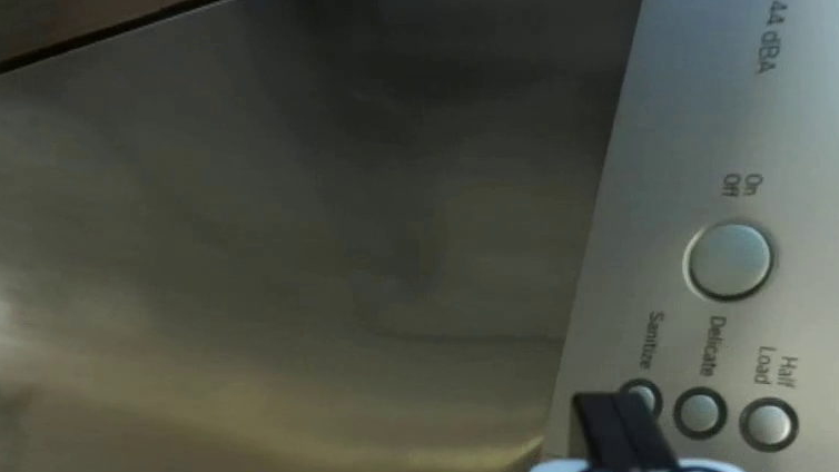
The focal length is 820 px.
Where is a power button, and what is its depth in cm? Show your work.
Pixel: (730, 259)
Edge pixels: (687, 260), (771, 264)
Size in the image = √((771 − 687)² + (264 − 260)²) = 84 px
True size ≈ 2.2 cm
Distance from the camera = focal length × true size / size in the image = 820 × 2.2 / 84 = 21.5 cm
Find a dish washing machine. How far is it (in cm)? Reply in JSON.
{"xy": [248, 271], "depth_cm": 37.6}
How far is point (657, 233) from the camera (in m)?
0.23
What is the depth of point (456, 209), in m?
0.30
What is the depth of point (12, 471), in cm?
48.7
